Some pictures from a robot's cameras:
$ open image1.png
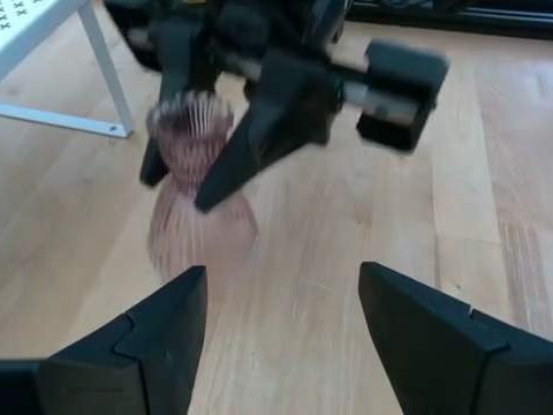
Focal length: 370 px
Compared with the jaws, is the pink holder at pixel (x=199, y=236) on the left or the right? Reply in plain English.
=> To grasp the pink holder at pixel (x=199, y=236), the jaws have to slide left.
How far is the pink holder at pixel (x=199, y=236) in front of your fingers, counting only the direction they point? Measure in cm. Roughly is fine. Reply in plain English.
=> To be level with the pink holder at pixel (x=199, y=236), the gripper must still advance 7 centimeters.
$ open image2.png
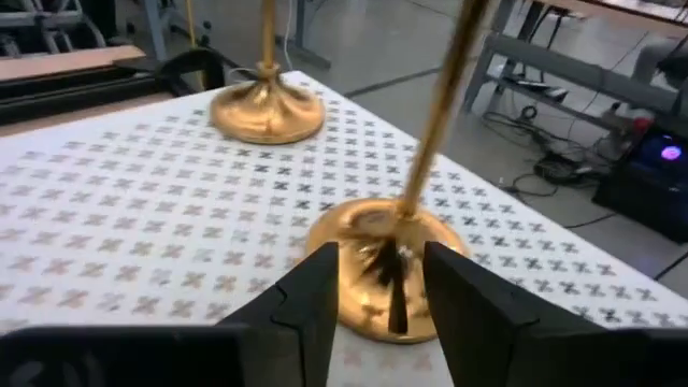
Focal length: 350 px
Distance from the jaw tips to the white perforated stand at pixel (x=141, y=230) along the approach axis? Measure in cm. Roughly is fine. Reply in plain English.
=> The white perforated stand at pixel (x=141, y=230) lies ahead of the gripper tips, along the gripper axis, by 2 centimeters.
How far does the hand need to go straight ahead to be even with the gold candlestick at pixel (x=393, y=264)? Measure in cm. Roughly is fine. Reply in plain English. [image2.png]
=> The remaining forward travel before the fingers are even with the gold candlestick at pixel (x=393, y=264) is 1 centimeter.
